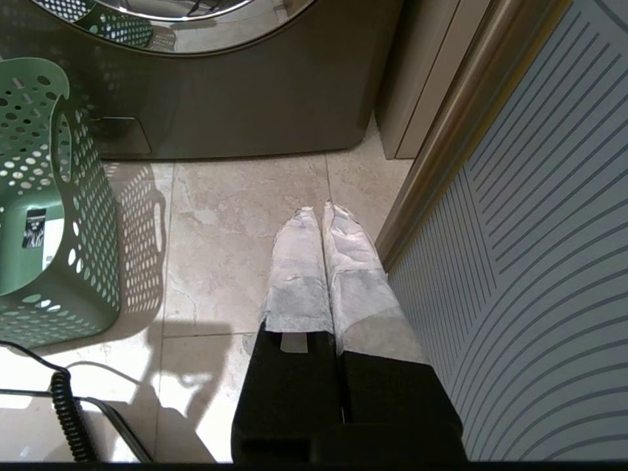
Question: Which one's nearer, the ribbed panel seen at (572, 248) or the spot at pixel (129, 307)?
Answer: ribbed panel seen at (572, 248)

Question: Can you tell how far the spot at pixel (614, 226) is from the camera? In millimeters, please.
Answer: 238

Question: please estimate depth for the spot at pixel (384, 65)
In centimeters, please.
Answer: 78.1

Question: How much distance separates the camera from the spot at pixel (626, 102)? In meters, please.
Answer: 0.227

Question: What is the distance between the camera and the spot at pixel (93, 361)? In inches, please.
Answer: 27.7

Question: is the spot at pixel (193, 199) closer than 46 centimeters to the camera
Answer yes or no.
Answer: no

